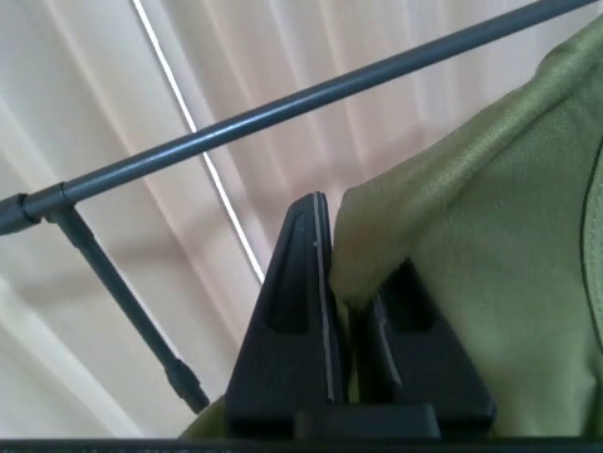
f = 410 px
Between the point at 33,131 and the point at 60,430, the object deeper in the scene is the point at 60,430.
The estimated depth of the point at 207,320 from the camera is 862 mm.
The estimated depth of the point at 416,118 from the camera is 732 mm.
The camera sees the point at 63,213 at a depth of 383 mm.
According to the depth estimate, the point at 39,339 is 757 mm from the camera.
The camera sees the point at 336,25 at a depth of 630 mm.
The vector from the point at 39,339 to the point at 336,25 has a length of 758 mm.
